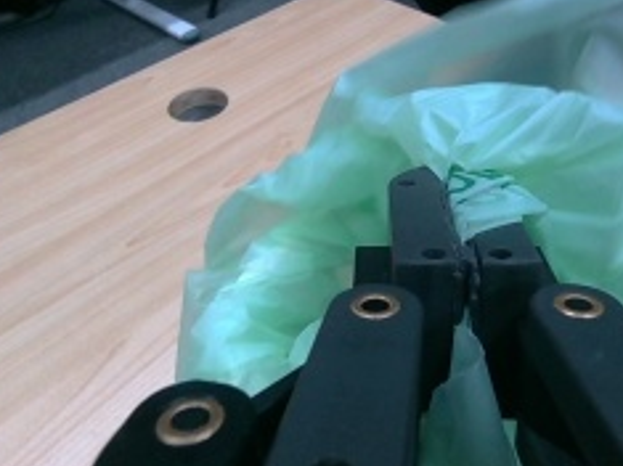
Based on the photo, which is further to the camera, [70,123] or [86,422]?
[70,123]

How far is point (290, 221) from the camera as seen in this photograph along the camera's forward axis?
14.0cm

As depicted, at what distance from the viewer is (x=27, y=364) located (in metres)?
0.34

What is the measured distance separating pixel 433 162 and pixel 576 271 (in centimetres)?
3.6

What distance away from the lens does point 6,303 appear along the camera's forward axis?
369 millimetres

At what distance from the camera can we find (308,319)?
12.9 centimetres

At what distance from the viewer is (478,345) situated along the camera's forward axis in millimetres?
83

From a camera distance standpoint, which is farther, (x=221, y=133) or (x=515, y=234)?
(x=221, y=133)

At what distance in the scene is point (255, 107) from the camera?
0.49m

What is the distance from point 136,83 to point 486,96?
0.46 meters

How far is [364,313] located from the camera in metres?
0.07

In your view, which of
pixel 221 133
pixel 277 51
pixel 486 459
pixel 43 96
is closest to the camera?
pixel 486 459

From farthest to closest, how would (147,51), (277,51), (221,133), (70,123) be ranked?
(147,51) > (277,51) > (70,123) > (221,133)

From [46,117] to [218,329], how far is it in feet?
1.45

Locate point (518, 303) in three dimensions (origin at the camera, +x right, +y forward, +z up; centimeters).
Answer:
(3.1, 8.2, -1.0)

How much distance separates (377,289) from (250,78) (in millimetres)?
469

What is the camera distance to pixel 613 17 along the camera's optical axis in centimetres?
11.5

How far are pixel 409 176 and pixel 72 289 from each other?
0.31 meters

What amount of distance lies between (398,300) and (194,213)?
34.5cm

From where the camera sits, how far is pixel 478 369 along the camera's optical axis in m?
0.08

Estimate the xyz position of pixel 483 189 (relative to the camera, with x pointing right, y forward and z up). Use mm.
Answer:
(34, 108, 8)

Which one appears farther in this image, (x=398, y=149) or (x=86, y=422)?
(x=86, y=422)

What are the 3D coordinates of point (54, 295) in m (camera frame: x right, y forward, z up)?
(-0.151, 0.369, -0.037)
